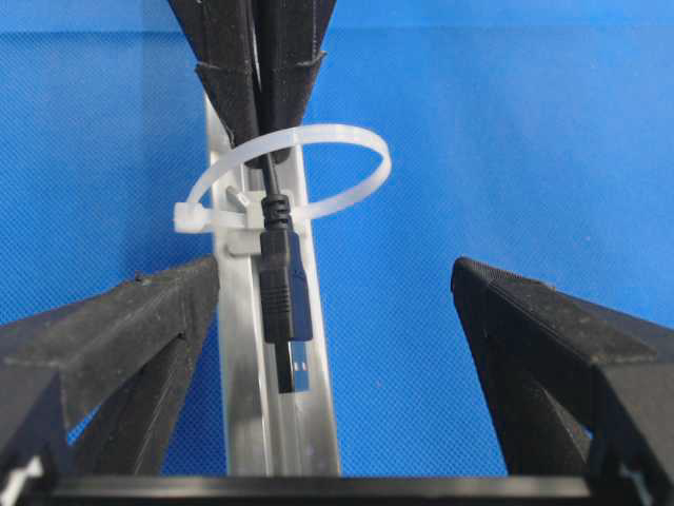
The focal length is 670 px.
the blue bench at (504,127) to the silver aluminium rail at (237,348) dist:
14.0 centimeters.
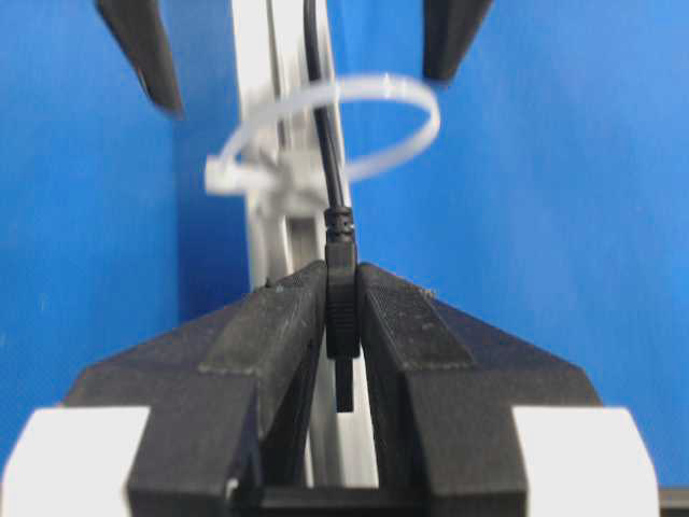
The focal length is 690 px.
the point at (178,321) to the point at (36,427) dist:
13.3 centimeters.
